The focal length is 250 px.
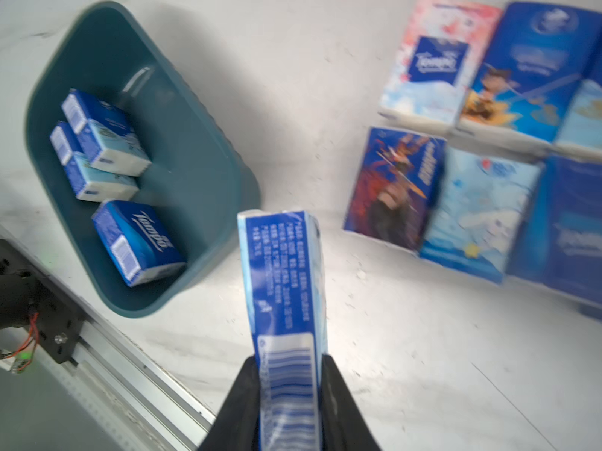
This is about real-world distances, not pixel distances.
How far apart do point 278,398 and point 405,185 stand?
14.7cm

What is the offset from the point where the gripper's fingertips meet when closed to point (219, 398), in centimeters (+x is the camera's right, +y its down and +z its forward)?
(-7.7, 10.9, 15.0)

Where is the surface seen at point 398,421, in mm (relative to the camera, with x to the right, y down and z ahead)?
(77, 145, 203)

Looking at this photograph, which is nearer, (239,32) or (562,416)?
(562,416)

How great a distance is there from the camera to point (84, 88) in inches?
10.04

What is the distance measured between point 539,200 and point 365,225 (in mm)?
102

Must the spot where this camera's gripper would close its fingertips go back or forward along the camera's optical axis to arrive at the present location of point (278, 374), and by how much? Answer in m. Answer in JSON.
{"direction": "back", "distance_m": 0.020}

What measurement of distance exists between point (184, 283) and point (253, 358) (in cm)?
11.8

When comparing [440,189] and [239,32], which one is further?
[239,32]

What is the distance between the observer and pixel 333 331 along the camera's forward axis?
0.22 meters

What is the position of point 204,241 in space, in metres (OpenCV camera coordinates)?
(-0.098, 0.015, 0.253)

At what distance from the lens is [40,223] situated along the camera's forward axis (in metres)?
0.32

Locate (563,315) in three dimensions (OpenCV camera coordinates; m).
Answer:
(0.176, 0.057, 0.178)

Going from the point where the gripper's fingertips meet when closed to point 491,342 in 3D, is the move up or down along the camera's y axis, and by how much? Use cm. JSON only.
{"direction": "down", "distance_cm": 2.8}

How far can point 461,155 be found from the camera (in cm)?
17.1

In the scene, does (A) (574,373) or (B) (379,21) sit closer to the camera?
(A) (574,373)

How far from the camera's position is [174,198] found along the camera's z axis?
10.38 inches

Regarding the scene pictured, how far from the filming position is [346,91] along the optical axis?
0.22m

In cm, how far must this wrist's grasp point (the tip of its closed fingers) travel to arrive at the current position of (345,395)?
2.7

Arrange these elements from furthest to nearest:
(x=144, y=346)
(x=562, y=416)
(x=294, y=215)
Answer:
(x=144, y=346), (x=562, y=416), (x=294, y=215)

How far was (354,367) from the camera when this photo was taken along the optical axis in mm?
212

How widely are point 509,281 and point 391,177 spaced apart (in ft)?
0.36

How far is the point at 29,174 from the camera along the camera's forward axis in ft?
1.09

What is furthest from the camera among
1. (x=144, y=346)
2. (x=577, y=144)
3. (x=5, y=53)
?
(x=5, y=53)

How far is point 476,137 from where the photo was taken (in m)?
0.19

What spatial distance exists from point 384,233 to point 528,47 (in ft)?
0.45

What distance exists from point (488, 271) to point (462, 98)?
0.11 meters
